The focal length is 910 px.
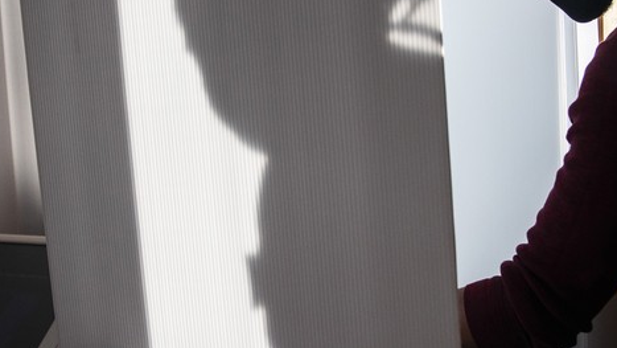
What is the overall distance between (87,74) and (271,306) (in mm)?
293

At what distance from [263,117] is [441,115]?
0.16 m

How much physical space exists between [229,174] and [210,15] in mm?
148

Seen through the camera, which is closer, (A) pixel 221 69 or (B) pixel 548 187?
(A) pixel 221 69

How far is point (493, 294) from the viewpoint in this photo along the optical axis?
86 centimetres

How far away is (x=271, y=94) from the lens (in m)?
0.82

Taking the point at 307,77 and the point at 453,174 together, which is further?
the point at 453,174

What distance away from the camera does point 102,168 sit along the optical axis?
3.01 ft

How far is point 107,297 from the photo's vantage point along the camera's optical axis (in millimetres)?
936

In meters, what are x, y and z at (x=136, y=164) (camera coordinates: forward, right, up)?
(0.90, -0.17, 0.01)

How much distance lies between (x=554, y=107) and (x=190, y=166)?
0.66m

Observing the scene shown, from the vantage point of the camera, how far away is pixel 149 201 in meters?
0.90

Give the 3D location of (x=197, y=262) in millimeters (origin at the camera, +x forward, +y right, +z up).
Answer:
(884, -107, -85)

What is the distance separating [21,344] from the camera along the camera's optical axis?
1.49 metres

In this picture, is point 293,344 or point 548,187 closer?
point 293,344

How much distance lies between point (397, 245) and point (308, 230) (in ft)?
0.27

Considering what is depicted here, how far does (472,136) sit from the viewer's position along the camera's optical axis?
1391 mm

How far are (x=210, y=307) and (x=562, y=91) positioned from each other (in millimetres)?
686

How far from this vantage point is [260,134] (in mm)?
834

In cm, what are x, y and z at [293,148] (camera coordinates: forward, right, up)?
(82, -1, 2)

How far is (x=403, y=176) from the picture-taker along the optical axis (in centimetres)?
79
